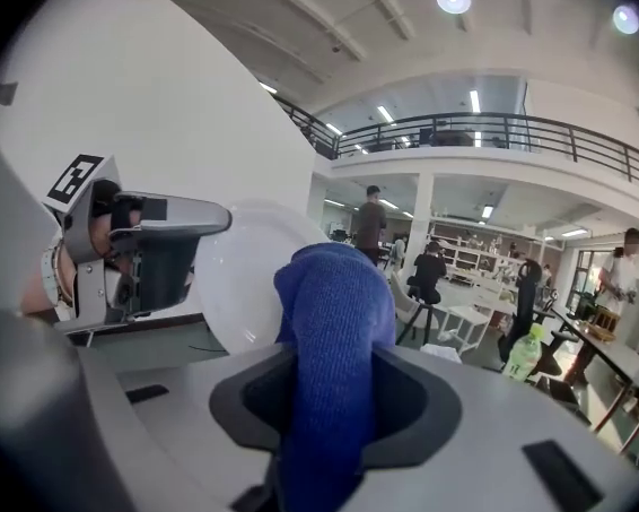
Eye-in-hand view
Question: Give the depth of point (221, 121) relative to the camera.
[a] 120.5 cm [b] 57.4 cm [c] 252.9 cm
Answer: a

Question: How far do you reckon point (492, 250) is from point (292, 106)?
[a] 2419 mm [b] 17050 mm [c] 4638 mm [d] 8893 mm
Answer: c

